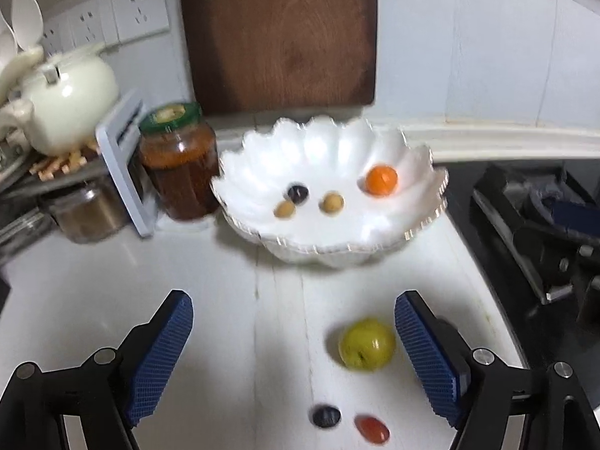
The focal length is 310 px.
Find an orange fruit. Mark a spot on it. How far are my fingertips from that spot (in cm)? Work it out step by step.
Where the fingertips would meet: at (292, 292), depth ≈ 13.1 cm
Orange fruit: at (382, 180), depth ≈ 39.4 cm
Ahead = object depth - fingertip depth = 39.4 - 13.1 = 26.3 cm
Right of the fingertips ≈ 11.7 cm
Down from the fingertips ≈ -7.6 cm
Straight-line distance = sqrt(ahead^2 + right^2 + down^2) = sqrt(26.3^2 + 11.7^2 + (-7.6)^2) = 29.8 cm
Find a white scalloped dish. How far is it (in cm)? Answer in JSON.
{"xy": [323, 155], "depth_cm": 47.8}
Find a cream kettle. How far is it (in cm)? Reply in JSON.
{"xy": [69, 91], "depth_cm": 28.2}
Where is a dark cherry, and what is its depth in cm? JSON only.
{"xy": [298, 193], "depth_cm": 39.7}
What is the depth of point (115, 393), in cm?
6.1
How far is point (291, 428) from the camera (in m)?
0.21
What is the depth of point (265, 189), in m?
0.43
